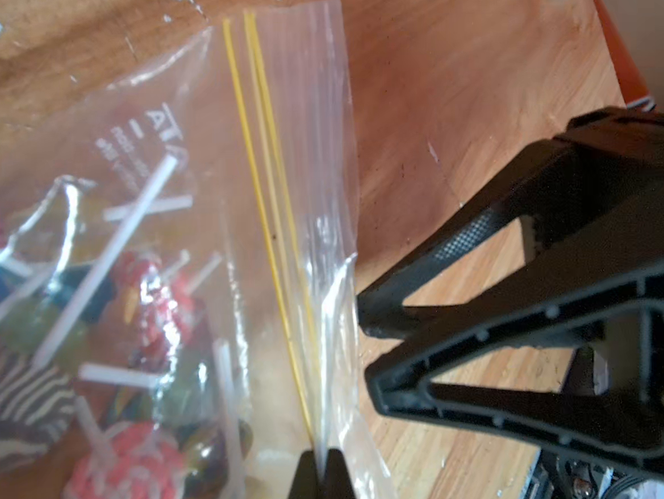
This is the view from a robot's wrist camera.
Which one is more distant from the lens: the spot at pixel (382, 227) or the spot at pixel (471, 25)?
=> spot at pixel (471, 25)
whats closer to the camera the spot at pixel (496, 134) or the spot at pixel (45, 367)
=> spot at pixel (45, 367)
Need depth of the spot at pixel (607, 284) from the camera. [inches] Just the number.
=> 3.1
